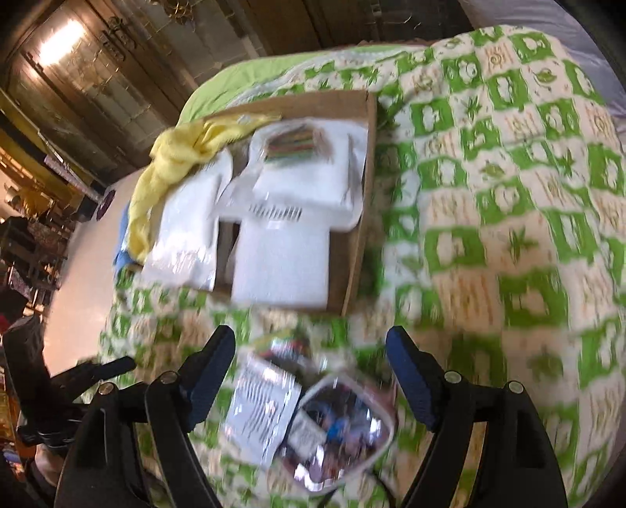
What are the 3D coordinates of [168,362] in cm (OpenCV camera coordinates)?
(-15.4, 10.9, 21.7)

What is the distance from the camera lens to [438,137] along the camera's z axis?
0.584 ft

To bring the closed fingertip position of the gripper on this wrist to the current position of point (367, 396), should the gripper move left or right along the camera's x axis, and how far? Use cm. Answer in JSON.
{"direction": "right", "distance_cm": 3.4}

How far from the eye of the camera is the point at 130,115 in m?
0.96

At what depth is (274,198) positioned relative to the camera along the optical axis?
0.595ft

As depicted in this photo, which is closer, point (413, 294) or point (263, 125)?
point (413, 294)

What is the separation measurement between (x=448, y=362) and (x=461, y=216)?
10.0 cm

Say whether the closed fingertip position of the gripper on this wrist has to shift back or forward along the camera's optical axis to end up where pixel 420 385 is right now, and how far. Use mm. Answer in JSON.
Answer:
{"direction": "back", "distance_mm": 58}

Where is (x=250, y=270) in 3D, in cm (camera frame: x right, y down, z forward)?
(-4.3, 0.5, 17.3)

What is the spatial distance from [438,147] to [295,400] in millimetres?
238

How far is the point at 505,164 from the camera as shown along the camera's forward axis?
132 mm

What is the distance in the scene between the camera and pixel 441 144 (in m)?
0.18

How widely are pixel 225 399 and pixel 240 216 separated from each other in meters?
0.16

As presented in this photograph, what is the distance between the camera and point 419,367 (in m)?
0.08

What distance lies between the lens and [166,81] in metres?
0.79

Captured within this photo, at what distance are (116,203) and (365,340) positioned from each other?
210.0 cm

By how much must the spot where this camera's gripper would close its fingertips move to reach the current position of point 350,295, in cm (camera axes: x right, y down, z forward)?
(2.5, -1.6, 2.4)

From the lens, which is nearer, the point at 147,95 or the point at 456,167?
the point at 456,167

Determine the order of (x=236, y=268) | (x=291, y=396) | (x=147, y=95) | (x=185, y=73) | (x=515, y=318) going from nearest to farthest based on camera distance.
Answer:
(x=515, y=318) < (x=291, y=396) < (x=236, y=268) < (x=185, y=73) < (x=147, y=95)

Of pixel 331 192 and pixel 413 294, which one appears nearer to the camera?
pixel 413 294

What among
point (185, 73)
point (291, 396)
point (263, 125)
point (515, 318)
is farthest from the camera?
point (185, 73)

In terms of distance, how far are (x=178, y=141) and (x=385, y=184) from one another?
20.9 centimetres

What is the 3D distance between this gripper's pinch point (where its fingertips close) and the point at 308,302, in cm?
3.4

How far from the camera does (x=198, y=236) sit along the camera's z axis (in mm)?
206

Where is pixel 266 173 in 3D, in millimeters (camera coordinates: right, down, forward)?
(-37, -76, 192)

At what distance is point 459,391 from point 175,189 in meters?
0.28

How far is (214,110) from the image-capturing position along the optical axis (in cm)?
32.2
